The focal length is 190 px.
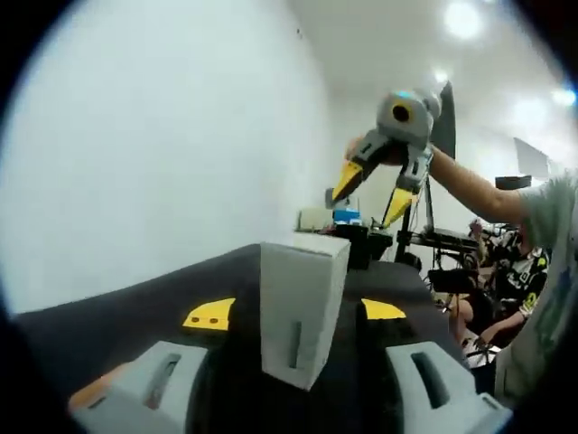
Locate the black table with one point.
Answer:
[135,316]

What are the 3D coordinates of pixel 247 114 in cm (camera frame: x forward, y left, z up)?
(69.3, 19.0, 42.2)

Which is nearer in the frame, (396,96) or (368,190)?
(396,96)

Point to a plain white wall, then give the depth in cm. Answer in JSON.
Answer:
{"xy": [163, 136], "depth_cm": 36.8}

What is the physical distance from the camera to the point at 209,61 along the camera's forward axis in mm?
430

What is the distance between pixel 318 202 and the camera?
6.280ft

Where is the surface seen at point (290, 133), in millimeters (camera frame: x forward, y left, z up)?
(1115, 16, 520)

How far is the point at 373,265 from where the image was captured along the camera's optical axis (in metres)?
0.631

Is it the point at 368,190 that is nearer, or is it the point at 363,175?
the point at 363,175

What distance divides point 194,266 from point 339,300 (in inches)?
18.46

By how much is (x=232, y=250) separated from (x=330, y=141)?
1.986 metres

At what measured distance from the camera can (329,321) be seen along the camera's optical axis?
0.160 metres

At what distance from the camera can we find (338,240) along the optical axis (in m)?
0.186

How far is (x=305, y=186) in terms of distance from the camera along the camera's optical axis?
4.867 feet

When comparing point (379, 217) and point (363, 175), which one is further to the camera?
point (379, 217)

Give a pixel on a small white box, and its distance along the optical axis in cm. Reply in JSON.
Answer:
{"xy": [302, 298], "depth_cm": 15.3}

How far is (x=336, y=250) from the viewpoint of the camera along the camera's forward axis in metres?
0.151

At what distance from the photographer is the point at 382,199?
7.464 ft

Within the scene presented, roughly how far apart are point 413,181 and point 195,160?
0.545m

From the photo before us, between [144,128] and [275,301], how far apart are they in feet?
1.507
